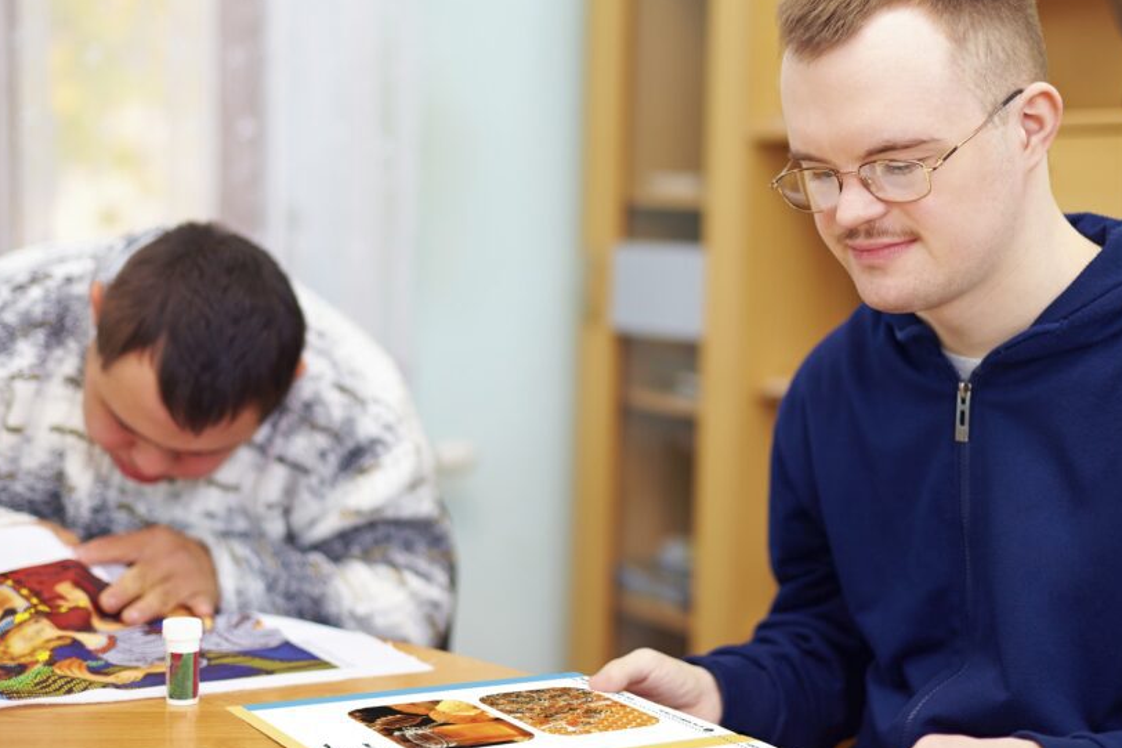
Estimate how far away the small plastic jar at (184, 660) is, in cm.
119.1
